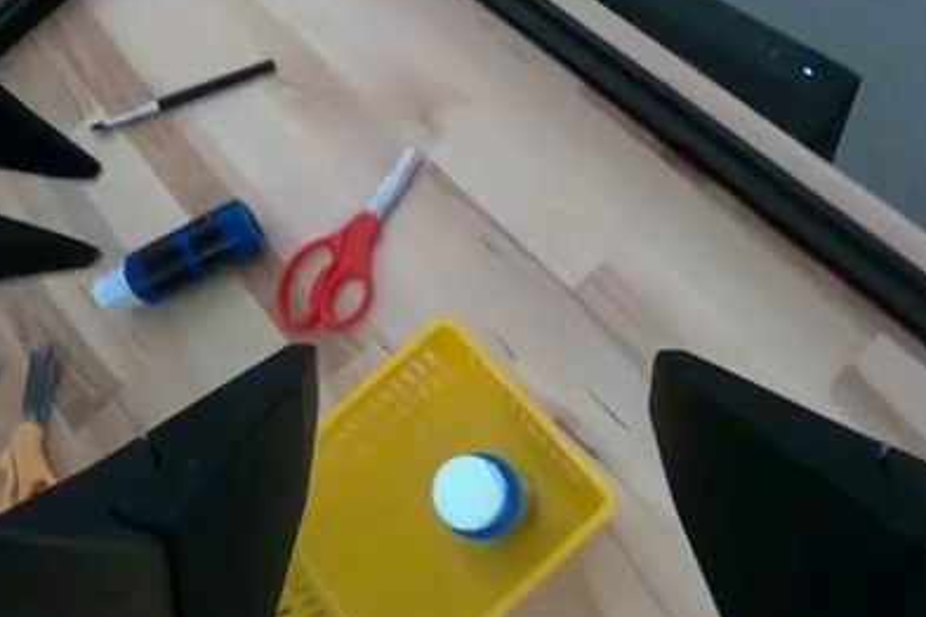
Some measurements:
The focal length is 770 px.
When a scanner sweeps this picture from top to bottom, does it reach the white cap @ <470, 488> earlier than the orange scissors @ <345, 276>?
No.
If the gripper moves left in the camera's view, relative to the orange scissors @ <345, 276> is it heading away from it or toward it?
Toward it.
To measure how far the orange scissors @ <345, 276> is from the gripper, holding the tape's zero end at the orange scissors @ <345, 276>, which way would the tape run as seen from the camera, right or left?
Right.
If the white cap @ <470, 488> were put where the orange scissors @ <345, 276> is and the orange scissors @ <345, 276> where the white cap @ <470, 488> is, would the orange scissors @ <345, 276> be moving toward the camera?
Yes.
